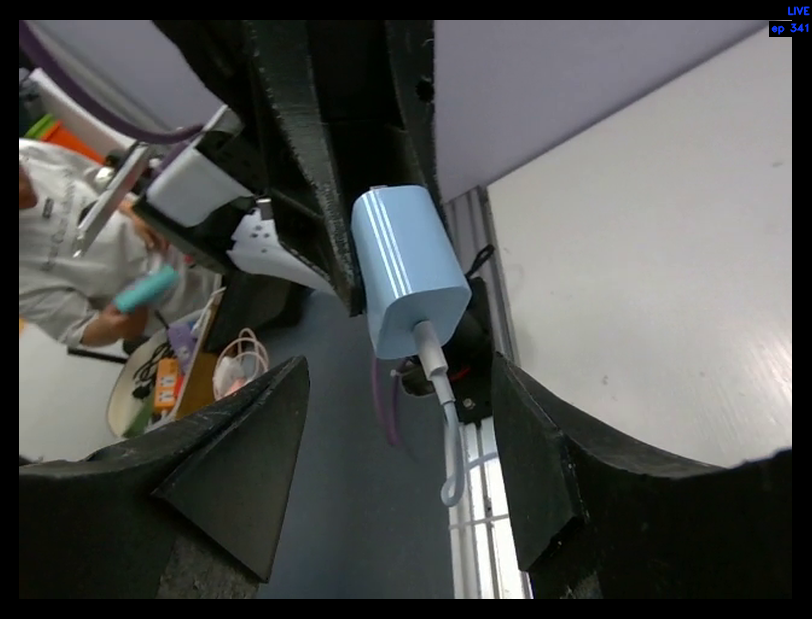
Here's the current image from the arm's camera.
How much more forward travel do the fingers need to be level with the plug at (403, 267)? Approximately 1.6 cm.
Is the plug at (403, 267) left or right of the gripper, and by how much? Right 0.2 cm.
